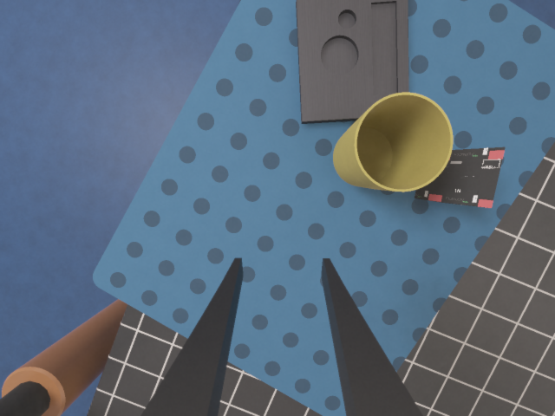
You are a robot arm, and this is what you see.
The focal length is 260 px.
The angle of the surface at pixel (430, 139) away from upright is 1 degree.
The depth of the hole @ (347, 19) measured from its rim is 0.6 cm.
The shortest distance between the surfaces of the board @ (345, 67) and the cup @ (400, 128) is 0.8 cm.
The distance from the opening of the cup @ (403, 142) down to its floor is 11.2 cm.
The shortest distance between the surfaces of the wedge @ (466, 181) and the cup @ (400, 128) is 3.8 cm.
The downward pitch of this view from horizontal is 85 degrees.
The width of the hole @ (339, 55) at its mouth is 4.6 cm.
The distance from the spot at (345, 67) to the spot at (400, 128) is 10.7 cm.
